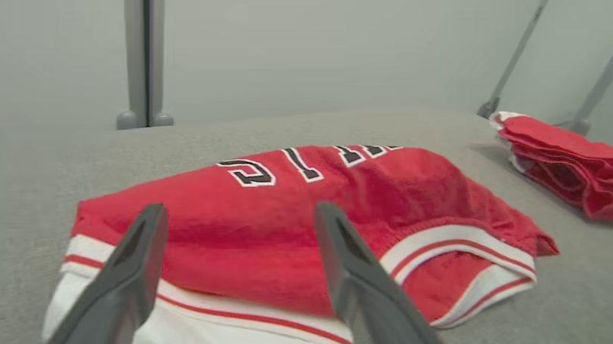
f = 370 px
closest to cam between the spot at pixel column 36, row 168 and the spot at pixel column 608, row 69? Answer in a sentence.
Comparing the spot at pixel column 36, row 168 and the spot at pixel column 608, row 69, the smaller distance from the camera belongs to the spot at pixel column 36, row 168.
closest to cam between the spot at pixel column 591, row 61 and the spot at pixel column 192, row 293? Answer in a sentence.
Comparing the spot at pixel column 591, row 61 and the spot at pixel column 192, row 293, the smaller distance from the camera belongs to the spot at pixel column 192, row 293.
closest to cam between the spot at pixel column 423, row 47 and the spot at pixel column 136, row 295? Answer in a sentence.
Comparing the spot at pixel column 423, row 47 and the spot at pixel column 136, row 295, the smaller distance from the camera belongs to the spot at pixel column 136, row 295.
